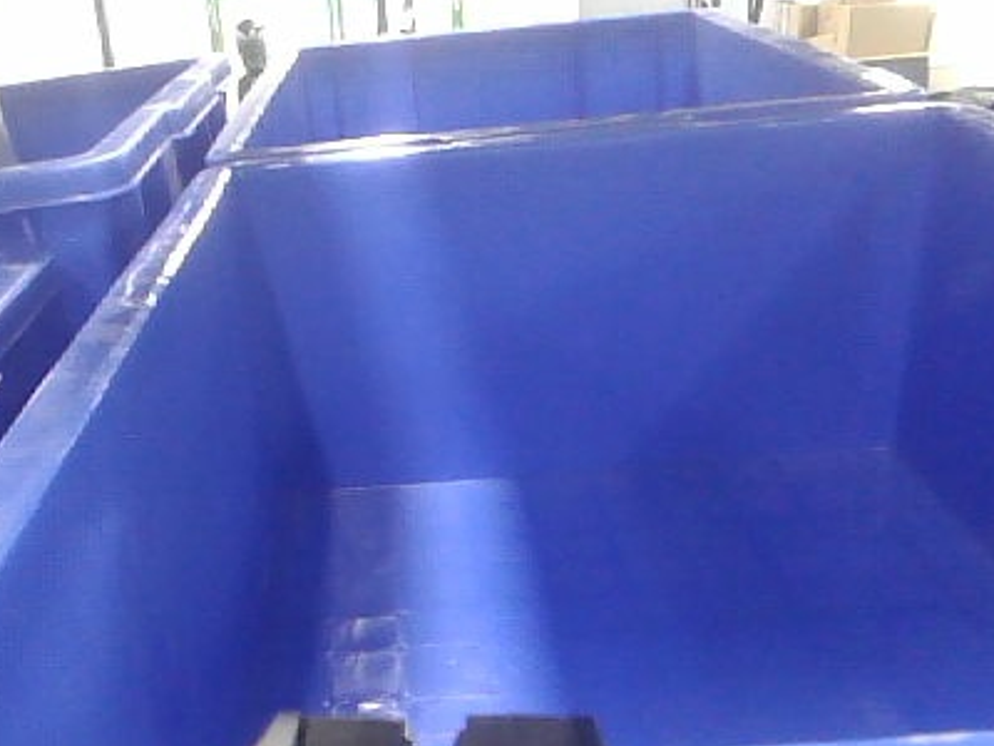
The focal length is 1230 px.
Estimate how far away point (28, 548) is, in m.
0.254
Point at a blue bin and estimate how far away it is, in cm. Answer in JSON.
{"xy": [438, 85], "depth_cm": 96.3}
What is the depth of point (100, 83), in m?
0.795
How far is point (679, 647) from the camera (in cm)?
48.5
